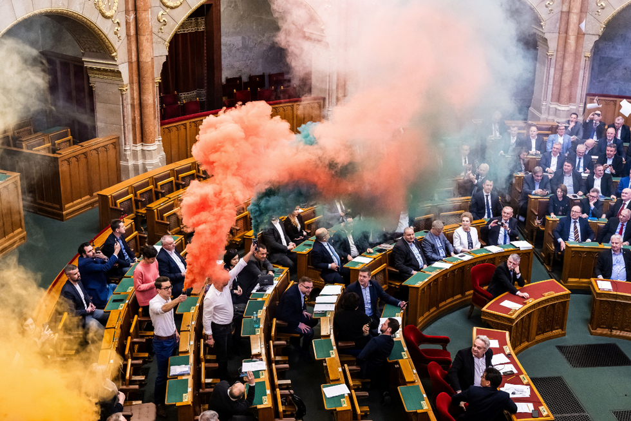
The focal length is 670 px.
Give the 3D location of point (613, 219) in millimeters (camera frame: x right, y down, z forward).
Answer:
(5048, 152, 11305)

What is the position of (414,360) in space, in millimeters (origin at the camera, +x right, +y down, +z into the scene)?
(1248, 1882, 8383)

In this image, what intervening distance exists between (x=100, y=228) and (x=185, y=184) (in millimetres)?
1954

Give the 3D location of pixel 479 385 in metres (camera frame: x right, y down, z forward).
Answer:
(1.88, 2.00, 7.67)

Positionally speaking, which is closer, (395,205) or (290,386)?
(290,386)

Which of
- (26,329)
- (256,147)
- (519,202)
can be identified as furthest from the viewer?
(519,202)

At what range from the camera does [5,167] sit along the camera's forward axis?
12883 millimetres

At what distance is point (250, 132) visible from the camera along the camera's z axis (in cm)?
846

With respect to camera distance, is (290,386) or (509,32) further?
(509,32)

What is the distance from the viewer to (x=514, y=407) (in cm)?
693

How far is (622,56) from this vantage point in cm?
1917

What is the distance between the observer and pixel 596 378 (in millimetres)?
8859

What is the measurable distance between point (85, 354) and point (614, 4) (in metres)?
15.3

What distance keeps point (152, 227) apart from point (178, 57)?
23.9 ft

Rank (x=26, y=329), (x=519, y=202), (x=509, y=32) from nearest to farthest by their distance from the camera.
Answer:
1. (x=26, y=329)
2. (x=519, y=202)
3. (x=509, y=32)

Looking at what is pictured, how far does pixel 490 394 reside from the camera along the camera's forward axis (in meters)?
6.86

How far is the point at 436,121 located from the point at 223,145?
4.29 metres

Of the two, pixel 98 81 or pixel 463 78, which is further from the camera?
pixel 98 81

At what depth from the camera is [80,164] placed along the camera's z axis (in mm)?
12906

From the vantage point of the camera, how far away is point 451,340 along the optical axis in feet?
31.8

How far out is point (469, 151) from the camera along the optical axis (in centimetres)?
1421

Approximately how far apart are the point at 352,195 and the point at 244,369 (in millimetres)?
3708

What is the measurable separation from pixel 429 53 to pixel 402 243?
306cm
